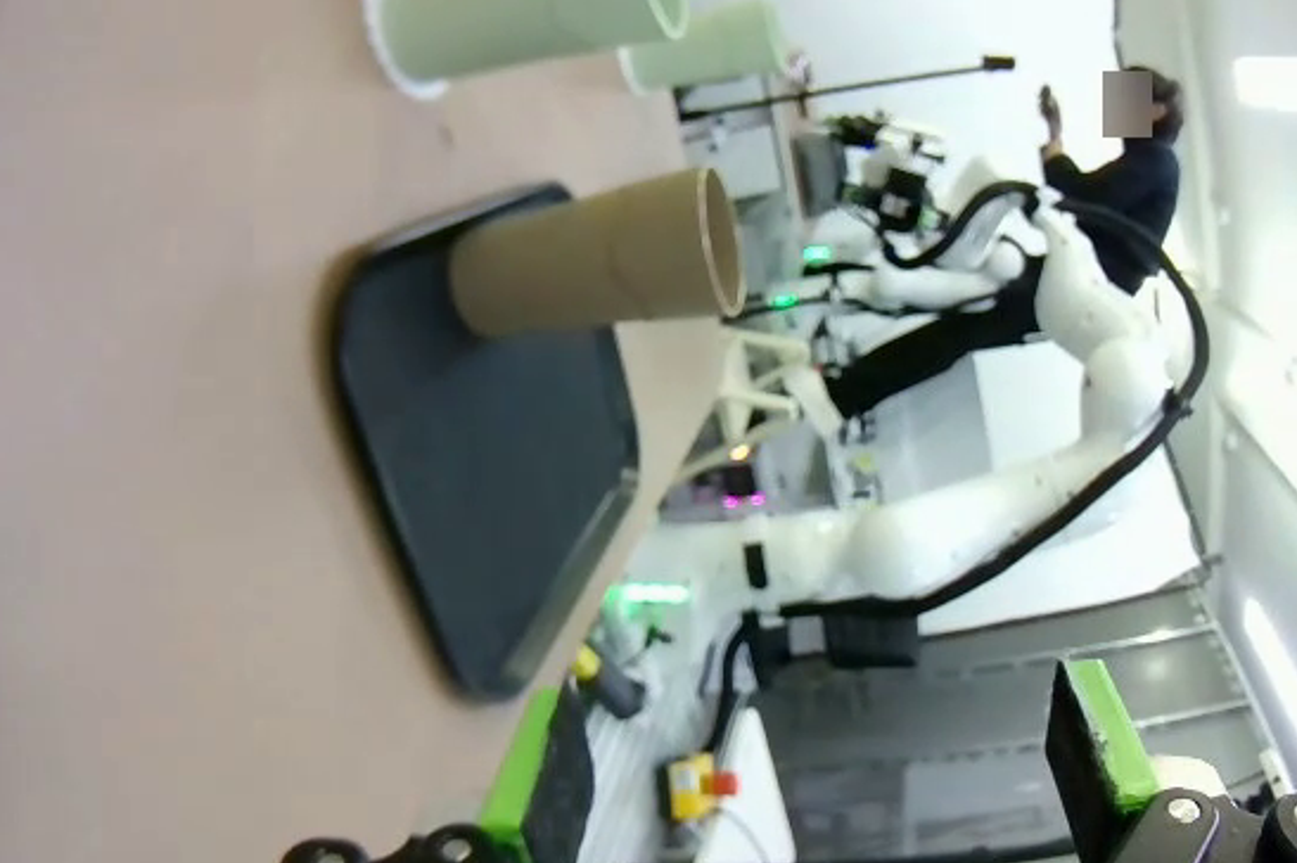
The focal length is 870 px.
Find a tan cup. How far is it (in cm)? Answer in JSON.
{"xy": [593, 252], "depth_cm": 45.5}
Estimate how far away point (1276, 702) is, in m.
2.954
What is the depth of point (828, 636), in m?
3.108
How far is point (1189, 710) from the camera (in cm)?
320.5
